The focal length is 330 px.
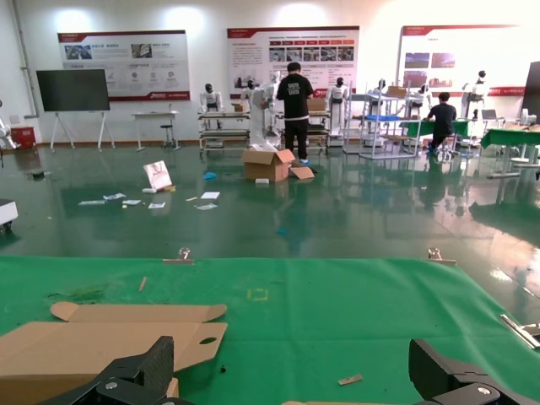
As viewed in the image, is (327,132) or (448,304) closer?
(448,304)

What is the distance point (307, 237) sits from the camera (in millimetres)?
3111

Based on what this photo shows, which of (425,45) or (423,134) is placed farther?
(425,45)

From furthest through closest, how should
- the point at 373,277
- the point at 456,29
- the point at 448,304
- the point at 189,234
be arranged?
the point at 456,29 > the point at 189,234 > the point at 373,277 > the point at 448,304

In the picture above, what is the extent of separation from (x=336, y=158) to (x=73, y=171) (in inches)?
181.88

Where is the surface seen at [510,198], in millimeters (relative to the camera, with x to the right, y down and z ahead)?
(3061, -75, 4188)

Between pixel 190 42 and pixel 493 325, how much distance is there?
299.75 inches

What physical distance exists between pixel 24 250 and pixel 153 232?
104.0 centimetres

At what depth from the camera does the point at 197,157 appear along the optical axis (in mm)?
6509

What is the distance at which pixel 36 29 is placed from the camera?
645.8 centimetres

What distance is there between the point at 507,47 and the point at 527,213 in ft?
15.68

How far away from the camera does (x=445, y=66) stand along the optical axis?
6770mm

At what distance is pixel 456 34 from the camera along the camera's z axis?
21.582 feet

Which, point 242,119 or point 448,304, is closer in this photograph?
point 448,304

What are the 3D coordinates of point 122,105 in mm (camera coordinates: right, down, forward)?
(-3222, -2133, 7101)

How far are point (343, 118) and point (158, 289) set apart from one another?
277.36 inches

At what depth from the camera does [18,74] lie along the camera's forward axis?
642.0 cm

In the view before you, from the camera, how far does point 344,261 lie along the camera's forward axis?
759 millimetres

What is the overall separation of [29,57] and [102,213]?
5.21 metres

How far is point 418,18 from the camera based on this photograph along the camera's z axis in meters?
6.73

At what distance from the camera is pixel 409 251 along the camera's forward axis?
112.10 inches

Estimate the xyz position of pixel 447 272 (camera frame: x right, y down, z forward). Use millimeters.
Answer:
(372, 145, 695)

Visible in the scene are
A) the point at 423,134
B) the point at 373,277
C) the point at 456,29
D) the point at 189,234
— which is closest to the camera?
the point at 373,277
